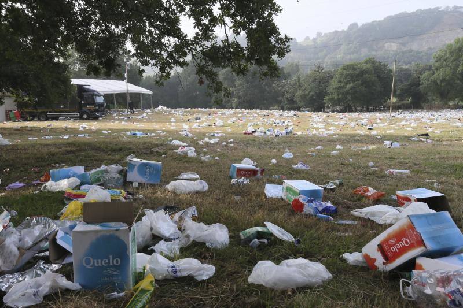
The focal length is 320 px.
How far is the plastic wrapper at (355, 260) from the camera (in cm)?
203.9
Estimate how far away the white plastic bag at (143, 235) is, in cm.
231.1
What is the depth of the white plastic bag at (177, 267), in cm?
185.4
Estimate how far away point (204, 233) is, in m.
2.31
